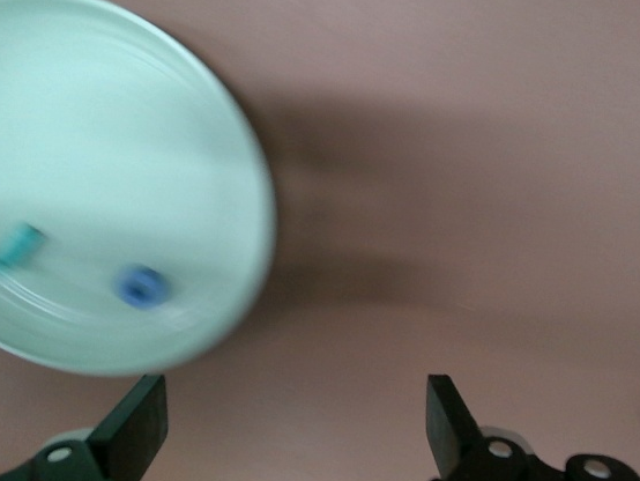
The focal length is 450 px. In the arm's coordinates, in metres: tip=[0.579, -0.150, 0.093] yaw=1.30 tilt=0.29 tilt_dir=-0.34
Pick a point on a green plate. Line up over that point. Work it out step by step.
Green plate: at (97, 135)
Going straight down, the gripper lands at: (310, 260)
Offset right in the image: about -0.108 m
Offset up in the image: about 0.075 m
Image right, in the arm's axes = (cos(yaw), sin(yaw)) = (cos(1.30), sin(1.30)) = (0.267, 0.964)
Image up, in the arm's axes = (-sin(yaw), cos(yaw)) = (-0.964, 0.267)
Move = offset right * image right + offset up * image up = -0.108 * (0.267, 0.964) + 0.075 * (-0.964, 0.267) = (-0.101, -0.084) m
Target = tip + move = (0.579, -0.150) + (-0.101, -0.084) = (0.478, -0.234) m
Length of the move = sqrt((-0.101)^2 + (-0.084)^2) = 0.131 m
Already lined up (within 0.02 m)? 0.131 >= 0.02, so no
